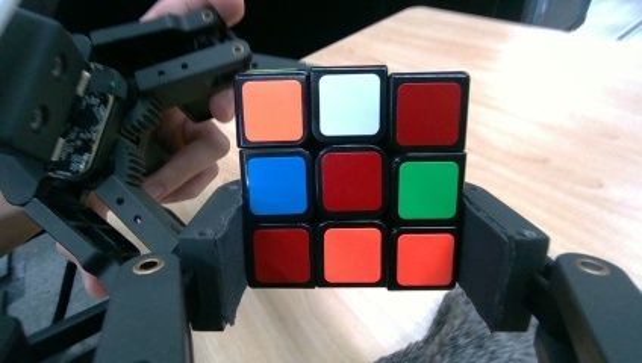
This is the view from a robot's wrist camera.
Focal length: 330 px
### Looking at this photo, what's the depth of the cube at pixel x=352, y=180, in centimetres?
around 8 centimetres

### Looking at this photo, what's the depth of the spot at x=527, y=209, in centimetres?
around 25 centimetres

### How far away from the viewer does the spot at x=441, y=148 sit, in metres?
around 0.08 metres

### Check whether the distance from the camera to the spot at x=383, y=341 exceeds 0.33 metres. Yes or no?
no

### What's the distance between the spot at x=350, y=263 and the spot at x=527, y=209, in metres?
around 0.23 metres

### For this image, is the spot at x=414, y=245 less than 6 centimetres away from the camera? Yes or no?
no

